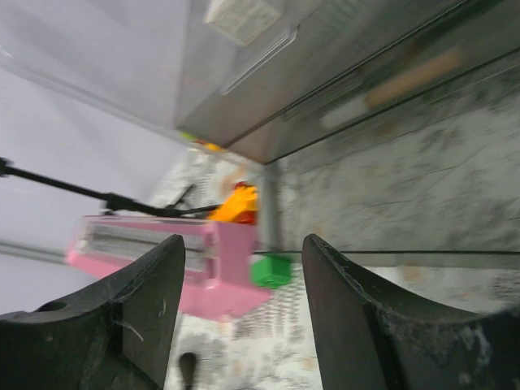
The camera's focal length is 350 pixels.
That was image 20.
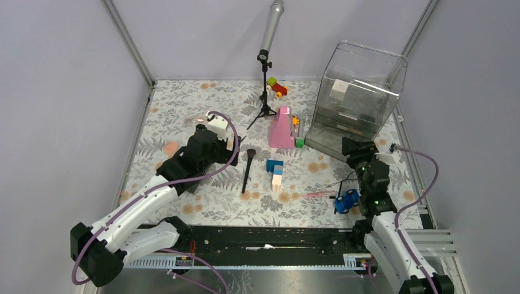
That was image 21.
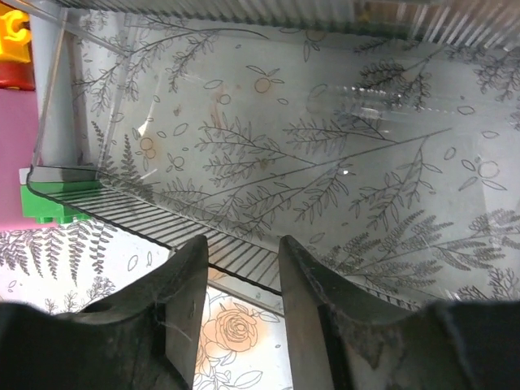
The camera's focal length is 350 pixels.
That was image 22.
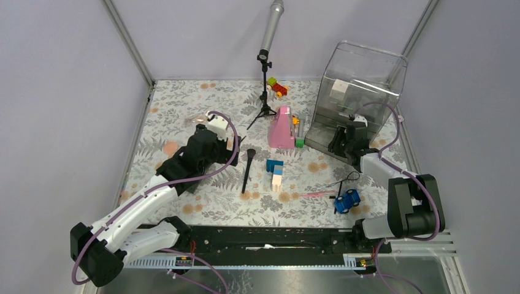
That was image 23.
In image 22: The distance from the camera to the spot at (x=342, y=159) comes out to 7.1 inches.
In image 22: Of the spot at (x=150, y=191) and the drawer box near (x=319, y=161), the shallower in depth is the drawer box near (x=319, y=161).
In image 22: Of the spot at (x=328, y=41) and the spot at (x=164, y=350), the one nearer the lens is the spot at (x=164, y=350).
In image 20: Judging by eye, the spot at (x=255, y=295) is 14.7 inches from the camera.
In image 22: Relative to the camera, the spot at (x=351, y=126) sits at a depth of 7.0 inches.
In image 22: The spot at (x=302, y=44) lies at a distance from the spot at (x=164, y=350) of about 6.4 inches.
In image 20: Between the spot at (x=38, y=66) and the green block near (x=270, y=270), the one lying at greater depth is the spot at (x=38, y=66).
